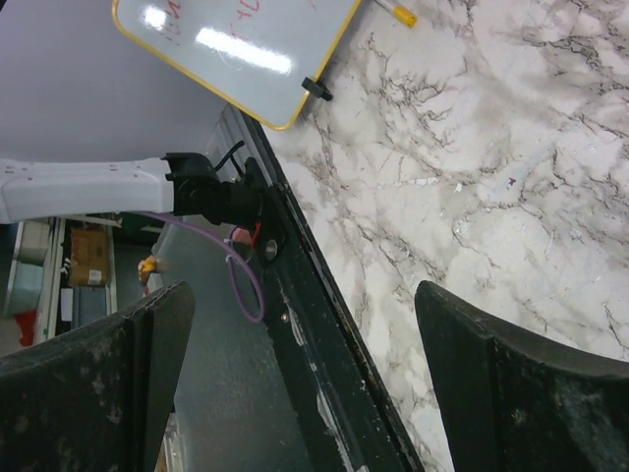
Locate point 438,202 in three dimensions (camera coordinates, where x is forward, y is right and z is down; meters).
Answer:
(0.353, 0.111, -0.034)

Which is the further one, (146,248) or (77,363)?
(146,248)

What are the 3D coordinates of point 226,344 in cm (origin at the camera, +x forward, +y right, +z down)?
(64.2, -15.2, 17.6)

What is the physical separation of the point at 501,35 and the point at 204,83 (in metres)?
0.372

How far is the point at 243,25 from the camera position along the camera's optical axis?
482mm

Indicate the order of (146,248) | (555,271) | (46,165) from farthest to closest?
(146,248)
(46,165)
(555,271)

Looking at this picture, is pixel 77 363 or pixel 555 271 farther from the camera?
pixel 555 271

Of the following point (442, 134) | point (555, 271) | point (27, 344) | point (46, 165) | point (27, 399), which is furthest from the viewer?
point (27, 344)

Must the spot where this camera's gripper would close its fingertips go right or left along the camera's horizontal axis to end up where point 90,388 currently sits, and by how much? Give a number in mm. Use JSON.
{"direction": "left", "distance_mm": 43}

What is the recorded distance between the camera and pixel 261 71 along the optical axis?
1.654ft

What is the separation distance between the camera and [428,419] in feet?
1.086

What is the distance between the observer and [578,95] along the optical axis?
0.891ft

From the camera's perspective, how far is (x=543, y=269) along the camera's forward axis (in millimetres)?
275

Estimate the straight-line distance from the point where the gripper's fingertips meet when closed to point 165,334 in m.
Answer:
0.052

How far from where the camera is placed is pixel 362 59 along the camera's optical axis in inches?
18.30

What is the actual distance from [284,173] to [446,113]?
272mm

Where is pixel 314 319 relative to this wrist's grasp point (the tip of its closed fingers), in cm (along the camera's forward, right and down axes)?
(32.3, 0.3, 7.9)

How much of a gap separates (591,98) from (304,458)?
0.451 meters

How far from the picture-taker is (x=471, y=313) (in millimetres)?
103

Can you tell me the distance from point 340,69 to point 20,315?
268.3cm

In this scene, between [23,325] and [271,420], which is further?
[23,325]

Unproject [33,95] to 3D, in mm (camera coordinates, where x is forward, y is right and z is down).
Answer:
(651, -485, -244)

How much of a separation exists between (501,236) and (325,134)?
10.88 inches

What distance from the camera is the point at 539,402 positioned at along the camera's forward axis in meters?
0.065

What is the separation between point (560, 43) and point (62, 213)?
0.533 m

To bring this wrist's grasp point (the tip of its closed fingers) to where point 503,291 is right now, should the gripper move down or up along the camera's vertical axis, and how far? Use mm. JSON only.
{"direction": "down", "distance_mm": 21}

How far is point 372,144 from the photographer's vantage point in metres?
0.431
